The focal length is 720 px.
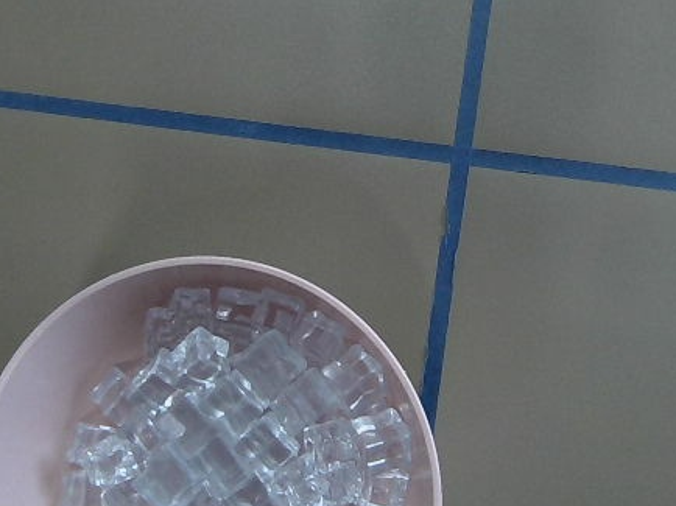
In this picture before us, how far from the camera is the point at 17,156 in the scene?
0.415 metres

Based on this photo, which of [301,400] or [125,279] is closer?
[125,279]

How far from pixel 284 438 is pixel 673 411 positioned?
20.9cm

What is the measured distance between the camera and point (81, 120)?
1.354 feet

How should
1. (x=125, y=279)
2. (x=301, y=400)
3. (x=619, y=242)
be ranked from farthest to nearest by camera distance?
(x=619, y=242) > (x=301, y=400) > (x=125, y=279)

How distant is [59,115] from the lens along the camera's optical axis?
1.358 feet

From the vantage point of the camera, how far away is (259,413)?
0.343 metres

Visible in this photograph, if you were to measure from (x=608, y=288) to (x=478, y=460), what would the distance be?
0.116 metres

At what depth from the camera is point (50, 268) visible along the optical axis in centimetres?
41.3

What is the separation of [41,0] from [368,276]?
250 mm

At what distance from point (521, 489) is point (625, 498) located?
0.055 meters

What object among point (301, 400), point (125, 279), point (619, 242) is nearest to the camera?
point (125, 279)

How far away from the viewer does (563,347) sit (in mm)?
393

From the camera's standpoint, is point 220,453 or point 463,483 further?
point 463,483

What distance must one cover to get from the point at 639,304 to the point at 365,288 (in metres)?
0.148

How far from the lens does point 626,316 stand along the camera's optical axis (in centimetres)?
39.1

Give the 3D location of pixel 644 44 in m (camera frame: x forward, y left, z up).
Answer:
(0.391, -0.168, 0.115)

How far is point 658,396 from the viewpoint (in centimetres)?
38.9

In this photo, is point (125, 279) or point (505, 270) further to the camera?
point (505, 270)

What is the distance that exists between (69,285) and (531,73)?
28.7 cm

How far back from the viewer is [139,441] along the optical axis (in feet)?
1.165

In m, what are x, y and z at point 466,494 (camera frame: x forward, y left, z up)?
(0.396, -0.069, -0.130)

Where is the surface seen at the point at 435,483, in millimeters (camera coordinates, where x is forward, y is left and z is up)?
(304, -40, -96)
